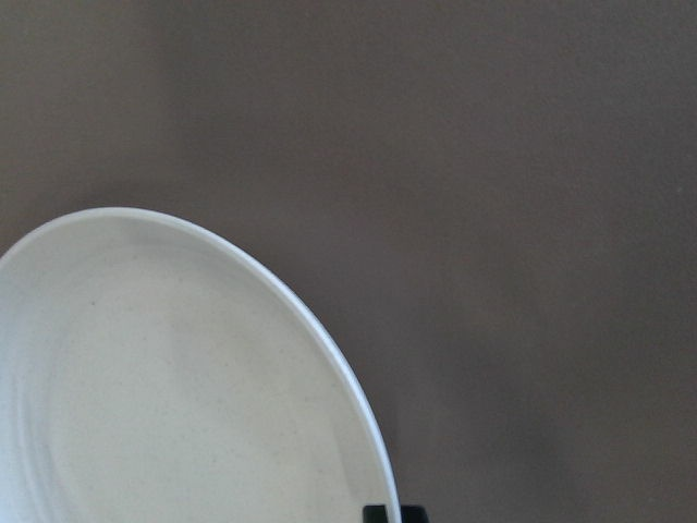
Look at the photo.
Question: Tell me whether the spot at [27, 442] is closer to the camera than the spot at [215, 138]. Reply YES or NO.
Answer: NO

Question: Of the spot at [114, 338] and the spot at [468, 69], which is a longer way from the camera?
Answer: The spot at [114, 338] lies farther out.

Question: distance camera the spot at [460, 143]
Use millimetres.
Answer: Maybe 154 mm.

